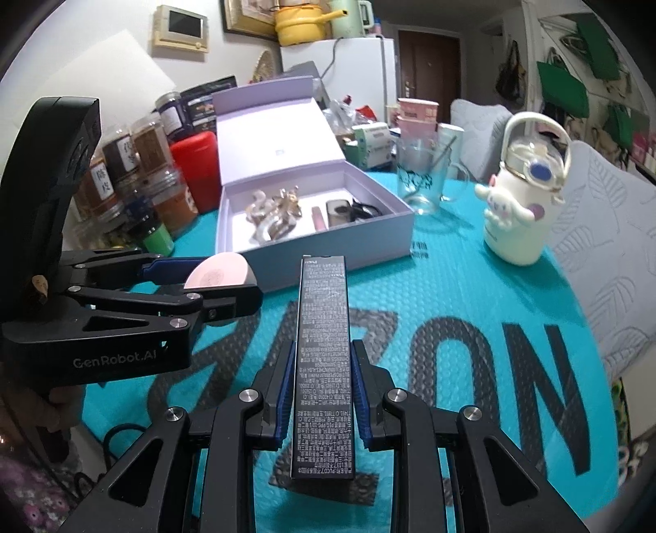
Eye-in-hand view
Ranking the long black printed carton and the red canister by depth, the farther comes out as the red canister.
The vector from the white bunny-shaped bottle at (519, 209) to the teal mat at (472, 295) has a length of 11 cm.
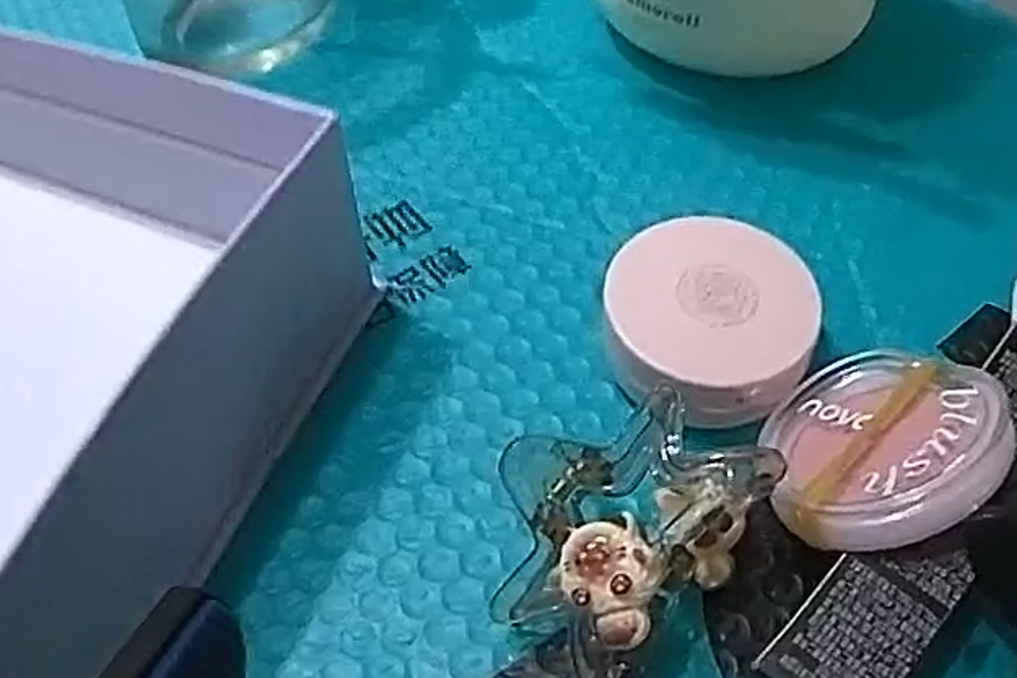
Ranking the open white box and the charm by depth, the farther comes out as the open white box.
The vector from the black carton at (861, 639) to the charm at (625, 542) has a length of 5 cm.
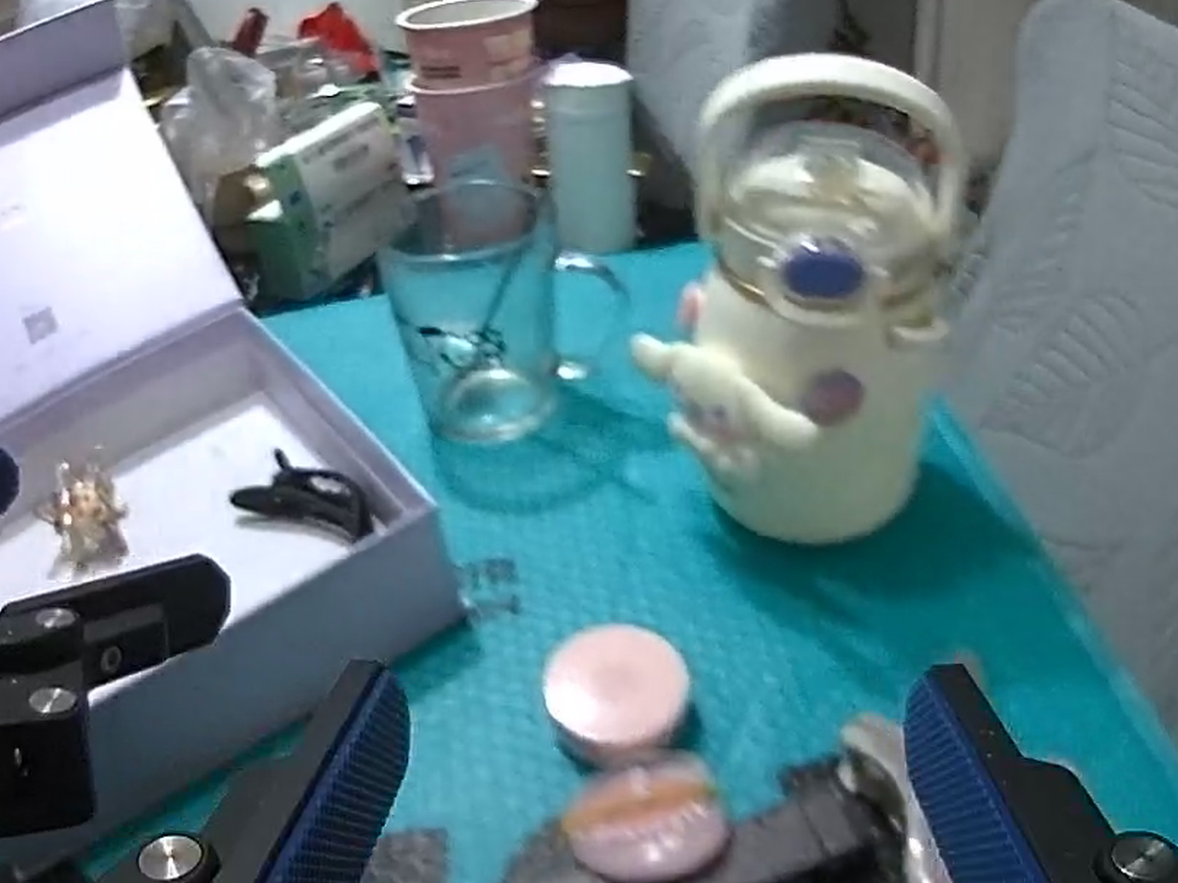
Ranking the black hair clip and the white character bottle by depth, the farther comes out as the black hair clip.
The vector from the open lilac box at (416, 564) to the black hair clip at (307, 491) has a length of 10 cm.
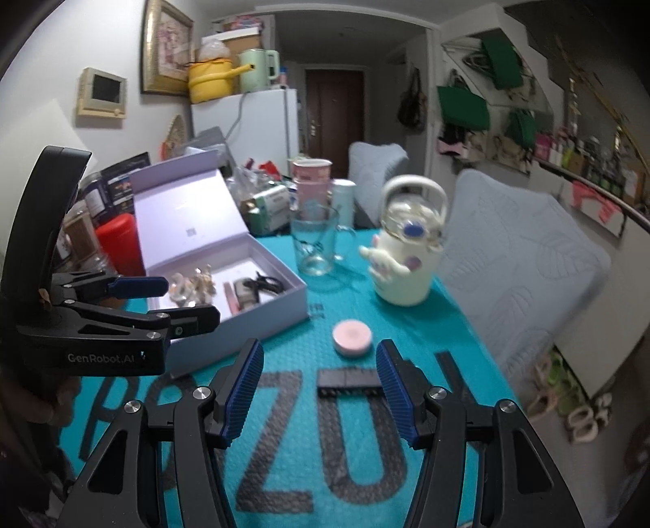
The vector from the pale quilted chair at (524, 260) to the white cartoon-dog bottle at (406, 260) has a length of 26 cm.
